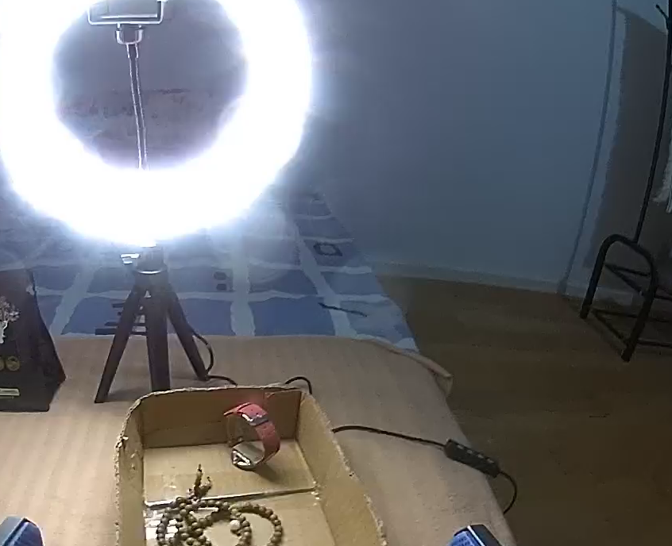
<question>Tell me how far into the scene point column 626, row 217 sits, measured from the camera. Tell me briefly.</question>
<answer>That's 2.00 metres.</answer>
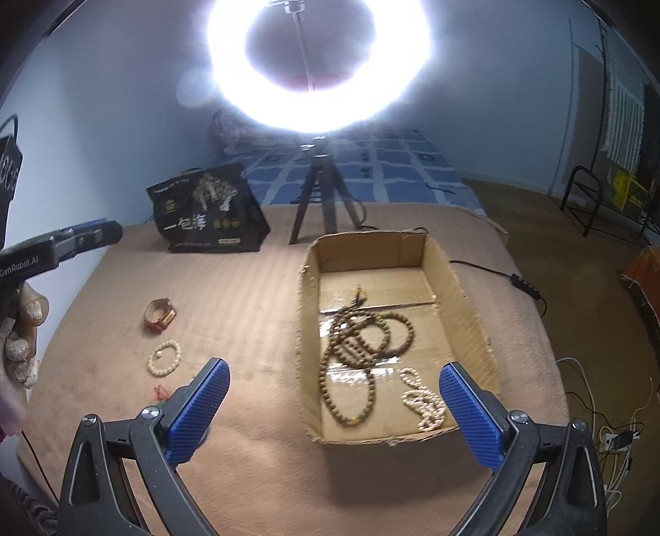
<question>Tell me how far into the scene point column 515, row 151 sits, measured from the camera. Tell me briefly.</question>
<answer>That's 1.24 metres.</answer>
